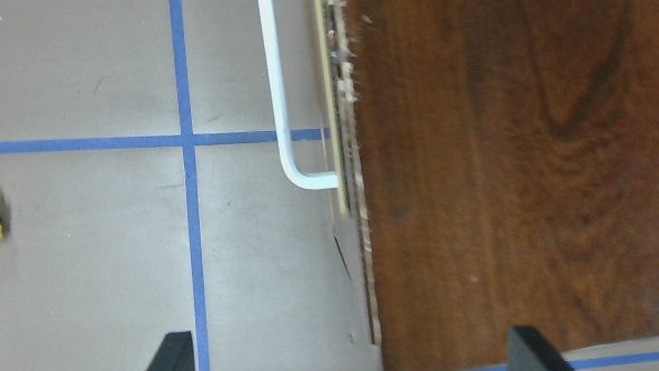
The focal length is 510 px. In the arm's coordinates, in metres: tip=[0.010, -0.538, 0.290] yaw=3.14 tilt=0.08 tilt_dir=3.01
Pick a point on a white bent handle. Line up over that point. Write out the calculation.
White bent handle: at (324, 180)
Going straight down, the gripper lands at: (298, 179)
Gap right in the picture ≈ 0.008 m
Gap up in the picture ≈ 0.027 m
Picture right, in the arm's axes = (cos(yaw), sin(yaw)) = (cos(3.14), sin(3.14)) = (-1.000, 0.002)
Picture up, in the arm's axes = (-sin(yaw), cos(yaw)) = (-0.002, -1.000)
Move = gap right × picture right + gap up × picture up = 0.008 × (-1.000, 0.002) + 0.027 × (-0.002, -1.000) = (-0.008, -0.027) m
Target = tip + move = (0.010, -0.538) + (-0.008, -0.027) = (0.002, -0.565) m
Length of the move = √((-0.008)² + (-0.027)²) = 0.028 m
Already lined up (within 0.02 m)? 0.028 ≥ 0.02, so no
